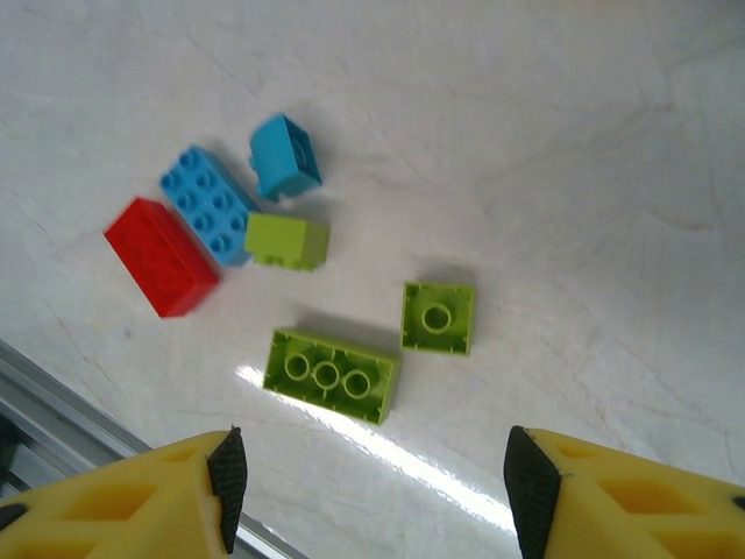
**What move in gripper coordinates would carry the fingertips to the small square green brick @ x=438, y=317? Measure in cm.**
Right 3.1 centimeters, down 3.7 centimeters, forward 11.6 centimeters

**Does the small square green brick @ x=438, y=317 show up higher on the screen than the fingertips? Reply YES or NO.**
YES

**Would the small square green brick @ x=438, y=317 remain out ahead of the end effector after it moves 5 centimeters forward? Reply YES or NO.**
YES

